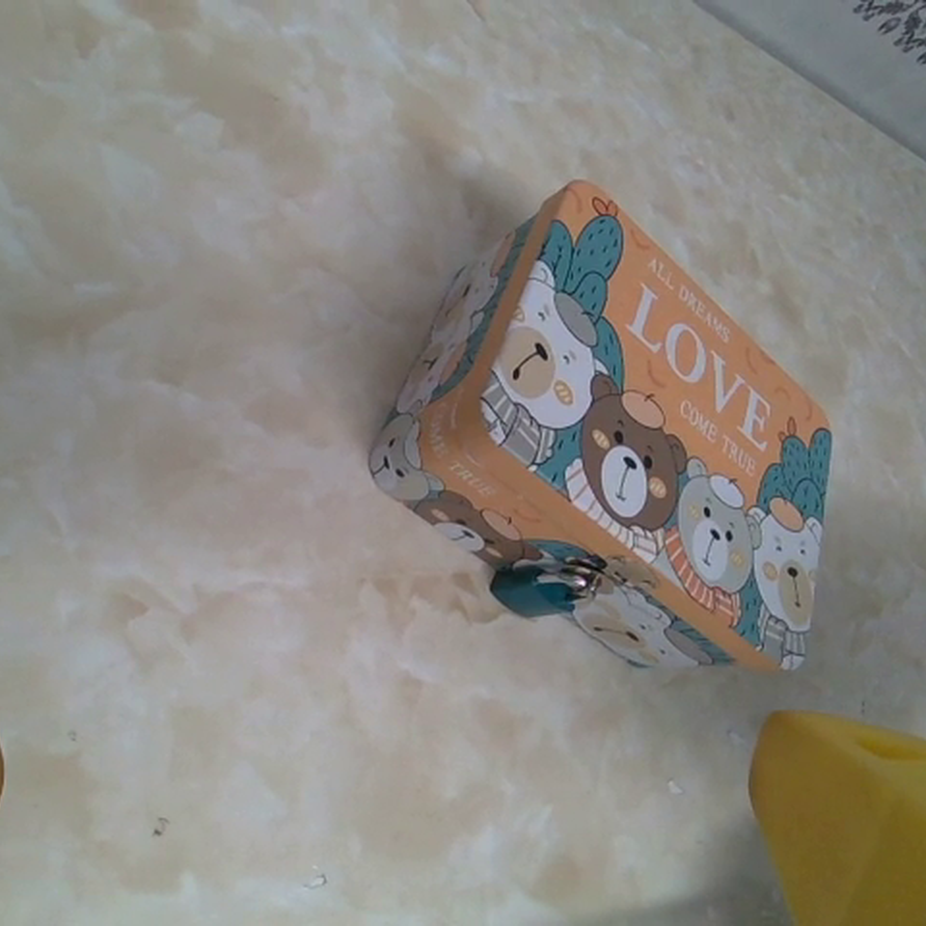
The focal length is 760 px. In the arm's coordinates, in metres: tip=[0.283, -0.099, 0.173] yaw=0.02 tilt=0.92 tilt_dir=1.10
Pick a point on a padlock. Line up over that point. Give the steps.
Padlock: at (541, 587)
Where the gripper would land: (84, 728)
Offset right in the image ≈ 0.158 m
Offset up in the image ≈ 0.053 m
Image right, in the arm's axes = (cos(yaw), sin(yaw)) = (cos(0.02), sin(0.02)) = (1.000, 0.020)
Image up, in the arm's axes = (-sin(yaw), cos(yaw)) = (-0.020, 1.000)
Move = offset right × image right + offset up × image up = 0.158 × (1.000, 0.020) + 0.053 × (-0.020, 1.000) = (0.157, 0.056) m
Target = tip + move = (0.283, -0.099) + (0.157, 0.056) = (0.440, -0.043) m
Length of the move = √(0.157² + 0.056²) = 0.167 m
Lined up before moving (within 0.02 m)? 0.167 ≥ 0.02, so no
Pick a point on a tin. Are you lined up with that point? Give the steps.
Tin: at (643, 415)
Where the gripper would land: (84, 728)
Offset right in the image ≈ 0.164 m
Offset up in the image ≈ 0.109 m
Image right, in the arm's axes = (cos(yaw), sin(yaw)) = (cos(0.02), sin(0.02)) = (1.000, 0.020)
Image up, in the arm's axes = (-sin(yaw), cos(yaw)) = (-0.020, 1.000)
Move = offset right × image right + offset up × image up = 0.164 × (1.000, 0.020) + 0.109 × (-0.020, 1.000) = (0.162, 0.112) m
Target = tip + move = (0.283, -0.099) + (0.162, 0.112) = (0.445, 0.013) m
Length of the move = √(0.162² + 0.112²) = 0.197 m
Lined up (within 0.02 m)? 0.197 ≥ 0.02, so no
